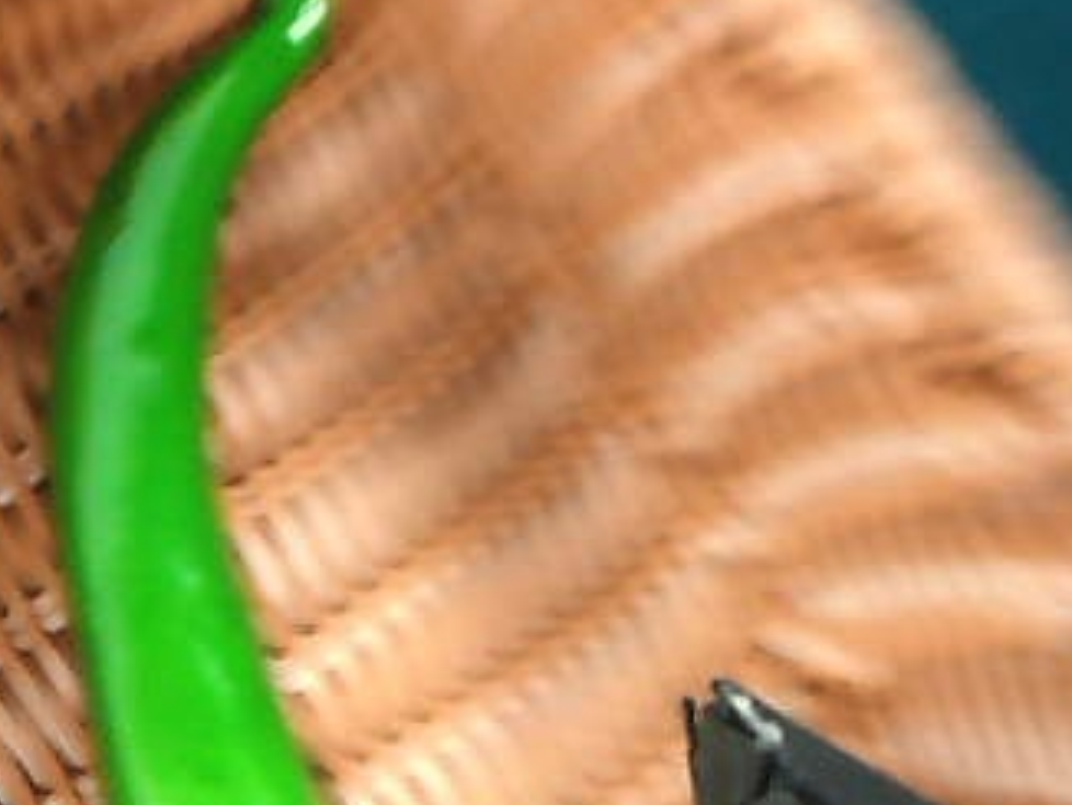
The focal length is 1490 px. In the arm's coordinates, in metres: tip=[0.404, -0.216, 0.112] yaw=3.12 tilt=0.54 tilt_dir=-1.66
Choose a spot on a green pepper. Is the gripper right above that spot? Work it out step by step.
Green pepper: at (189, 632)
Going straight down, the gripper lands at: (321, 727)
Offset right in the picture ≈ -0.017 m
Offset up in the picture ≈ 0.013 m
Picture right, in the arm's axes = (cos(yaw), sin(yaw)) = (cos(3.12), sin(3.12)) = (-1.000, 0.022)
Picture up, in the arm's axes = (-sin(yaw), cos(yaw)) = (-0.022, -1.000)
Move = offset right × picture right + offset up × picture up = -0.017 × (-1.000, 0.022) + 0.013 × (-0.022, -1.000) = (0.017, -0.013) m
Goal = tip + move = (0.404, -0.216) + (0.017, -0.013) = (0.421, -0.229) m
Length of the move = √(0.017² + (-0.013)²) = 0.021 m
Lined up (within 0.02 m)? 0.021 ≥ 0.02, so no
